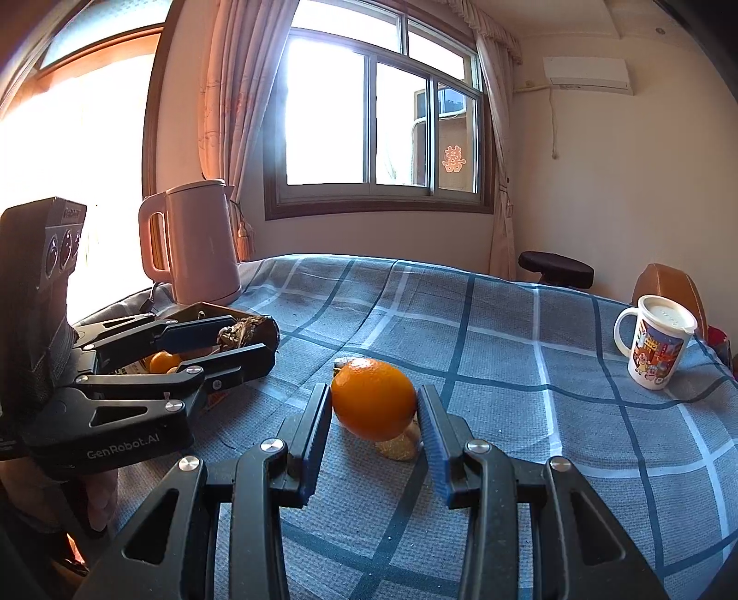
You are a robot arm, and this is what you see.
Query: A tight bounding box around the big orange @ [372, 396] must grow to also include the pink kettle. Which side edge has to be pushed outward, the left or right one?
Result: left
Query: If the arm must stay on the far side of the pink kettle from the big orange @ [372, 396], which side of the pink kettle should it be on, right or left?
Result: left
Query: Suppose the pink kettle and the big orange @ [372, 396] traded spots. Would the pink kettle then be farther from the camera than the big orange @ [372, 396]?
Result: no
